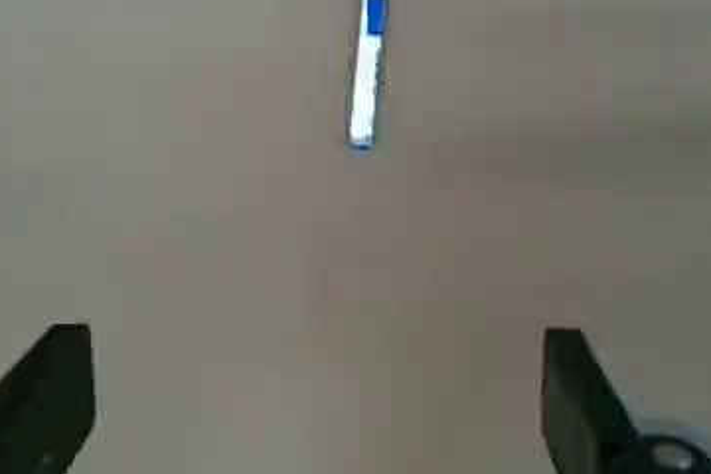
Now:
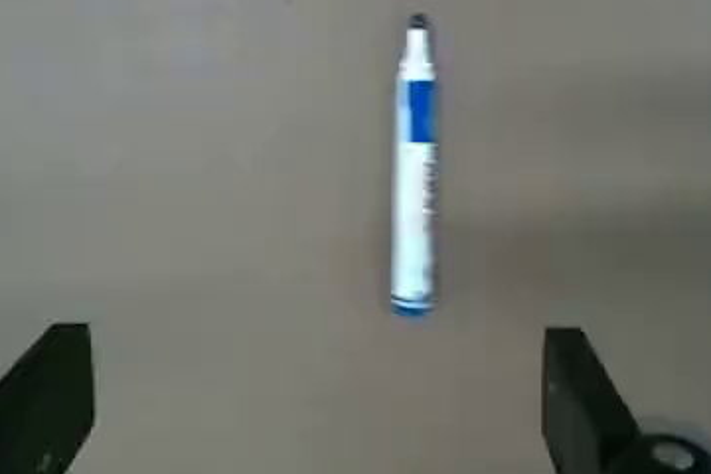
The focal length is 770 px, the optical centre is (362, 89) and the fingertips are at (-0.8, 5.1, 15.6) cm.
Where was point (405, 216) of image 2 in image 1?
[360, 85]
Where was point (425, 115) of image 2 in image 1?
[378, 18]
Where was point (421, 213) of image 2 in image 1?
[370, 82]
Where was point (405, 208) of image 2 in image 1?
[360, 80]
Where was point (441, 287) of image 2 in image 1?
[380, 134]
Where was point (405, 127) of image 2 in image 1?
[364, 25]
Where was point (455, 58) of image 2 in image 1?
out of view
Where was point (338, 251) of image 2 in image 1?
[313, 108]
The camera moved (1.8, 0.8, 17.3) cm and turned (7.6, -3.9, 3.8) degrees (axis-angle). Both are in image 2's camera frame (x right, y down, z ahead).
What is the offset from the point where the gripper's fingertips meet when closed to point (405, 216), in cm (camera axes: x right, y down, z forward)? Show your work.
In image 1: (360, 85)
Lens distortion: small
Without the rotation = (360, 85) rotated by (-7.6, 3.9, -3.8) degrees = (416, 186)
Disparity in y = 186 - 216 = -30 px
Pixels from centre = 186 - 89 = 97 px
Depth = (focal length * move down - pixels from centre * move ahead) / disparity = (770 * 0.8 - 97 * 17.3) / (-30) = (616 - 1678.1) / (-30) = -1062.1 / (-30) = 35.4 cm
Right of the camera = (x - centre x) * depth / focal length = (405 - 362) * 35.4 / 770 = 2.0 cm
Down from the camera = (y - centre y) * depth / focal length = (216 - 89) * 35.4 / 770 = 5.8 cm
From the fingertips = (right, down, depth) - fingertips = (2.0, 5.8, 35.4) - (-0.8, 5.1, 15.6) = (2.8, 0.7, 19.8) cm
Between the fingers? no
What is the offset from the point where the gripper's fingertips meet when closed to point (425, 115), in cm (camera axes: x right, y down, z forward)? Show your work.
In image 1: (378, 18)
Lens distortion: small
Without the rotation = (378, 18) rotated by (-7.6, 3.9, -3.8) degrees = (429, 118)
Disparity in x = 429 - 425 = 4 px, too small to triangulate
Estimated depth: about 34.8 cm
Right of the camera = (x - centre x) * depth / focal length = (425 - 362) * 34.8 / 770 = 2.8 cm
Down from the camera = (y - centre y) * depth / focal length = (115 - 89) * 34.8 / 770 = 1.2 cm
From the fingertips = (right, down, depth) - fingertips = (2.8, 1.2, 34.8) - (-0.8, 5.1, 15.6) = (3.6, -3.9, 19.2) cm
Between the fingers? no
